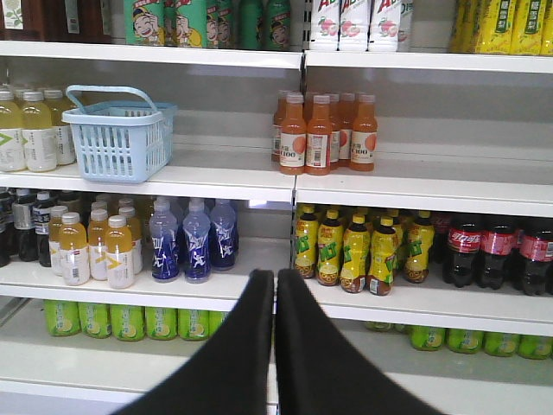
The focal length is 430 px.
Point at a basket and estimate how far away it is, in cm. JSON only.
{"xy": [122, 137], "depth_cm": 91.8}
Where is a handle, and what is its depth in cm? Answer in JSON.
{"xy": [87, 88], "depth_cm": 90.5}
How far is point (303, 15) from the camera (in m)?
1.195
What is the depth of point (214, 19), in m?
0.982
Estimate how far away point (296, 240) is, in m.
1.164
